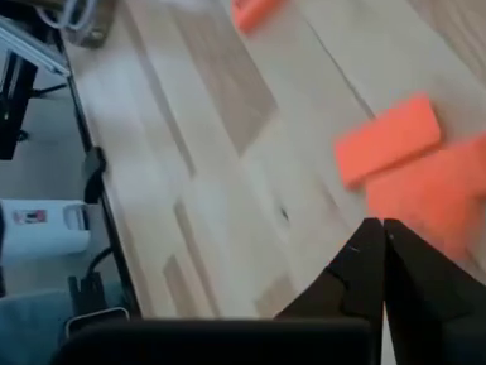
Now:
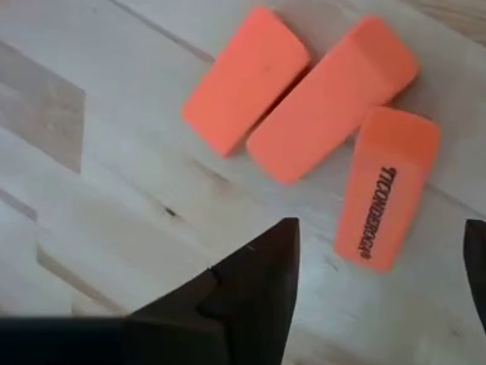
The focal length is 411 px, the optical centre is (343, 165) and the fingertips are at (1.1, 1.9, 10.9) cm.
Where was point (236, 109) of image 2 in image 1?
[371, 155]
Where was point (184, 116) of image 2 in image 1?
[334, 146]
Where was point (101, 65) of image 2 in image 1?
[300, 93]
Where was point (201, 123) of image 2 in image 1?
[342, 155]
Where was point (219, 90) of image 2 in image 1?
[366, 137]
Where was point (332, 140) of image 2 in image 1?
[428, 206]
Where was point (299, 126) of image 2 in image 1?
[409, 185]
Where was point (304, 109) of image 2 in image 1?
[419, 174]
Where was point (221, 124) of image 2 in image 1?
[355, 161]
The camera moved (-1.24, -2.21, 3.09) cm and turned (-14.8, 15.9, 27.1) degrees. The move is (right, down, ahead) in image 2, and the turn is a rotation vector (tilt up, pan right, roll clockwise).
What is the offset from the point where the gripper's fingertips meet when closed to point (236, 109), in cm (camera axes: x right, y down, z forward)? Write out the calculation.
Same point in image 1: (371, 155)
Lens distortion: small
Without the rotation = (371, 155) rotated by (14.8, -15.9, -27.1) degrees = (224, 63)
Shift in y = 63 − 109 = -46 px
Pixels from centre = 63 − 165 = -102 px
Depth = (focal length × move down − pixels from centre × move ahead) / shift = (411 × (-2.21) − (-102) × 3.09) / (-46) = (-908.31 − (-315.18)) / (-46) = -593.13 / (-46) = 12.9 cm
Right of the camera = (x − centre x) × depth / focal length = (236 − 343) × 12.9 / 411 = -3.4 cm
Down from the camera = (y − centre y) × depth / focal length = (109 − 165) × 12.9 / 411 = -1.8 cm
Offset = (right, down, depth) − fingertips = (-3.4, -1.8, 12.9) − (1.1, 1.9, 10.9) = (-4.5, -3.7, 2.0) cm
Between the fingers? no
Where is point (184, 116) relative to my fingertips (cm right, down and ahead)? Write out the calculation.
Same point in image 1: (334, 146)
Lens distortion: small
Without the rotation = (334, 146) rotated by (14.8, -15.9, -27.1) degrees = (182, 71)
Shift in y = 71 − 116 = -45 px
Pixels from centre = 71 − 165 = -94 px
Depth = (focal length × move down − pixels from centre × move ahead) / shift = (411 × (-2.21) − (-94) × 3.09) / (-45) = (-908.31 − (-290.46)) / (-45) = -617.85 / (-45) = 13.7 cm
Right of the camera = (x − centre x) × depth / focal length = (184 − 343) × 13.7 / 411 = -5.3 cm
Down from the camera = (y − centre y) × depth / focal length = (116 − 165) × 13.7 / 411 = -1.6 cm
Offset = (right, down, depth) − fingertips = (-5.3, -1.6, 13.7) − (1.1, 1.9, 10.9) = (-6.4, -3.5, 2.8) cm
Between the fingers? no
